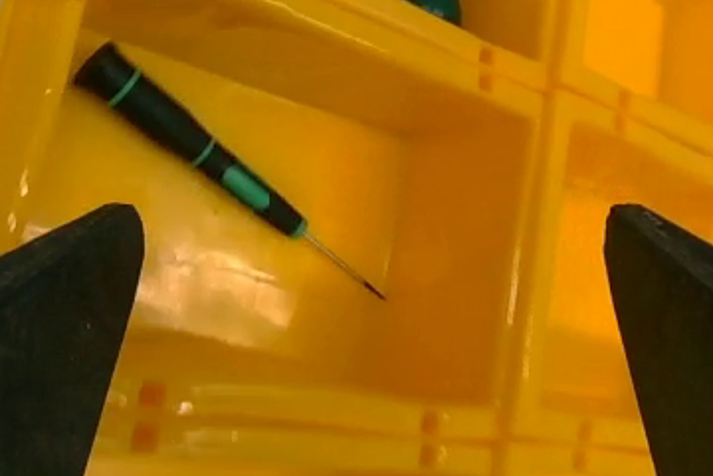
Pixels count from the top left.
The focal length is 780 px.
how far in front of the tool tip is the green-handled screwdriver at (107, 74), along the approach Roughly 89 mm.
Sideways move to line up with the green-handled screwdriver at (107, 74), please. 88 mm to the left.
